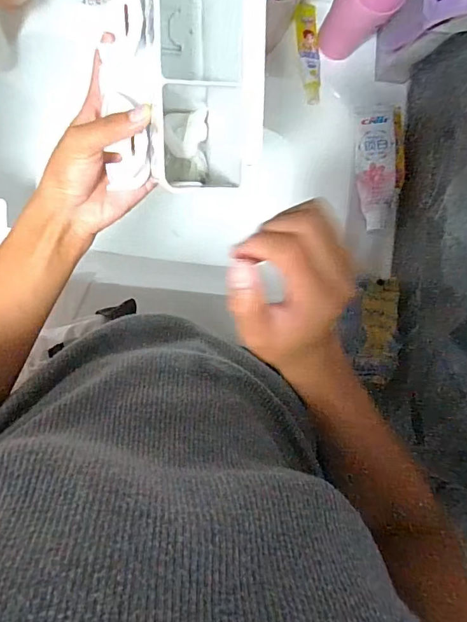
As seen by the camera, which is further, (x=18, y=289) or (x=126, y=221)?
(x=126, y=221)

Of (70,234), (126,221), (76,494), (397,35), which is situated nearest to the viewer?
(76,494)

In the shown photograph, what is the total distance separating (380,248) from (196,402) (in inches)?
14.43

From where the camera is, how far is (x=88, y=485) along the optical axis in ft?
0.67

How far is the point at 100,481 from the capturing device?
8.30 inches

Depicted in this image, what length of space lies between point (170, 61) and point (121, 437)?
27.6 centimetres

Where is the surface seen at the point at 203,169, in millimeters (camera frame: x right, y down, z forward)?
(-25, -110, 342)

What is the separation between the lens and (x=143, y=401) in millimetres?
305

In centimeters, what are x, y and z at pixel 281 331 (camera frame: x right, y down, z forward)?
(2.9, 1.3, 27.5)

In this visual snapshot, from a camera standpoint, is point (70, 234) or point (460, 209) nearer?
point (70, 234)

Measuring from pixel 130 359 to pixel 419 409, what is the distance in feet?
1.09

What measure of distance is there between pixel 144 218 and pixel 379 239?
1.078 ft

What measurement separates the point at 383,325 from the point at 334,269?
12.07 inches

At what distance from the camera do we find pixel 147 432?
0.29 metres

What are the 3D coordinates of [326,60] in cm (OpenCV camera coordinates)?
(11.9, -32.6, 58.2)

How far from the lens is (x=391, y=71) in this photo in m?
0.57

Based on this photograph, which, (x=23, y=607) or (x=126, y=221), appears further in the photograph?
(x=126, y=221)

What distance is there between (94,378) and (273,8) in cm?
50.6

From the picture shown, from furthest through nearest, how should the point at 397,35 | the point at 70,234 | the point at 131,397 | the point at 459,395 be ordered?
1. the point at 397,35
2. the point at 459,395
3. the point at 70,234
4. the point at 131,397

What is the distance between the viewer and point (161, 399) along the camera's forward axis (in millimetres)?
310

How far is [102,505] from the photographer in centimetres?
19.8

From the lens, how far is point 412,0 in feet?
1.66

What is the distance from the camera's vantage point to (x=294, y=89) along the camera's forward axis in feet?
1.94
